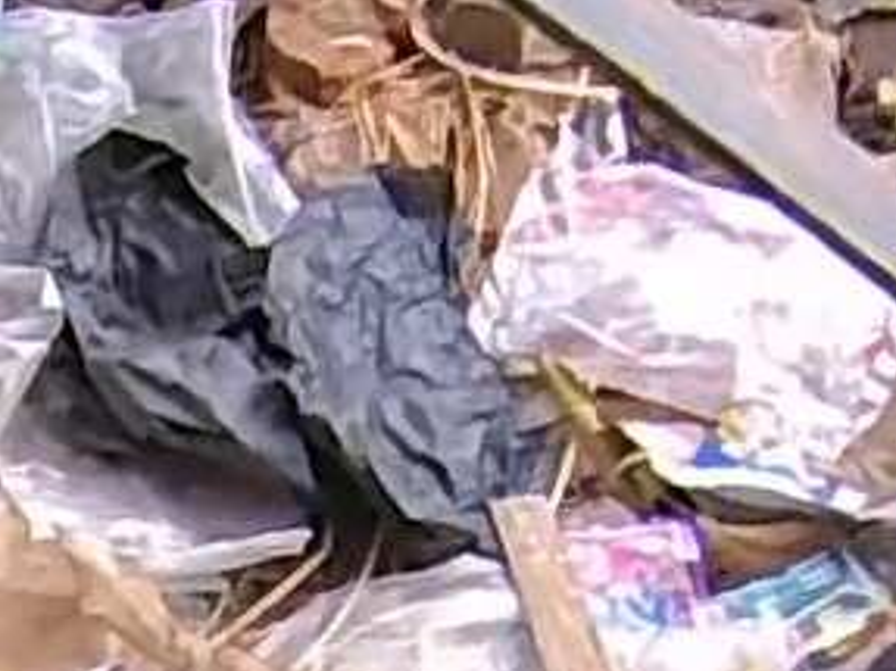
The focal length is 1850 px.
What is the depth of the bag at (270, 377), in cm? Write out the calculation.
Endpoints: (48, 225), (553, 459)
True span ≈ 27.3 cm
Apparent span = √((553 - 48)² + (459 - 225)²) = 557 px
Distance from the camera = focal length · true span / apparent span = 1850 · 27.3 / 557 = 90.7 cm
